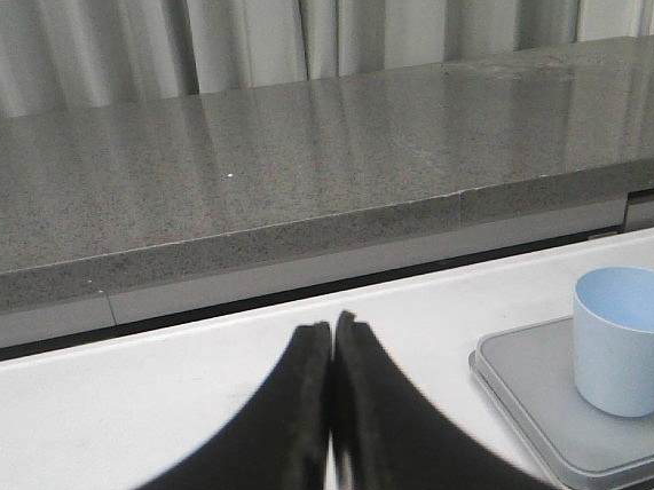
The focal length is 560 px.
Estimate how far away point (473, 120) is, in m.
0.800
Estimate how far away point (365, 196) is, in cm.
59.8
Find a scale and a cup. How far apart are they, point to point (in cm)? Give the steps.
Scale: at (631, 466), depth: about 35.6 cm
Cup: at (633, 311), depth: about 39.9 cm
Offset across the image: about 9.4 cm
Depth offset = 39.9 - 35.6 = 4.3 cm
Distance = sqrt(offset across the image^2 + depth offset^2) = sqrt(9.4^2 + 4.3^2) = 10.3 cm
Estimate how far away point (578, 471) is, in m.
0.356
